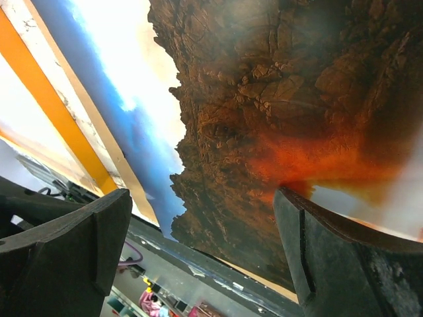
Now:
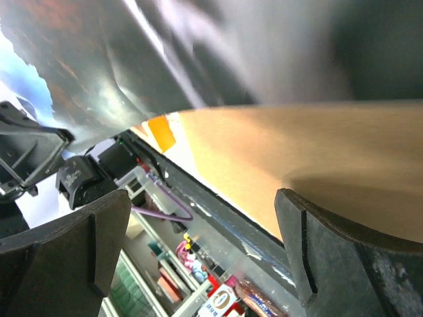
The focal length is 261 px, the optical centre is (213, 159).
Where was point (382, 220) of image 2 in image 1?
[240, 219]
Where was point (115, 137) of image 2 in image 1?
[63, 194]
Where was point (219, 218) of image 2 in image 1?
[166, 249]
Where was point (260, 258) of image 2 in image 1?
[203, 275]
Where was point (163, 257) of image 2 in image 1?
[126, 312]
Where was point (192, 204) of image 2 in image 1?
[143, 242]
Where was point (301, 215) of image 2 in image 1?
on the gripper
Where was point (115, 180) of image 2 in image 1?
hidden
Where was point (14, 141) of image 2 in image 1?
out of view
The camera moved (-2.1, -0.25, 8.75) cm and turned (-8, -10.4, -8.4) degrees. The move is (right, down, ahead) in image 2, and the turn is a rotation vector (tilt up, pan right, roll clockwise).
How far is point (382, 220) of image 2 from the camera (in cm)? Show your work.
In image 1: (240, 219)
Lens distortion: small
With the camera's turn undone = (240, 219) rotated by (8, 10.4, 8.4) degrees = (281, 190)
Shift in x = 281 - 382 = -101 px
Pixels from centre = 281 - 213 = 68 px
Depth = (focal length * move right - pixels from centre * move ahead) / shift = (261 * (-2.1) - 68 * 8.75) / (-101) = (-548.1 - 595) / (-101) = -1143.1 / (-101) = 11.3 cm
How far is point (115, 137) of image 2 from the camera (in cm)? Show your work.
In image 1: (63, 194)
Lens distortion: small
With the camera's turn undone = (63, 194) rotated by (8, 10.4, 8.4) degrees = (120, 139)
Shift in x = 120 - 115 = 5 px, too small to triangulate
Estimated depth: about 54.8 cm
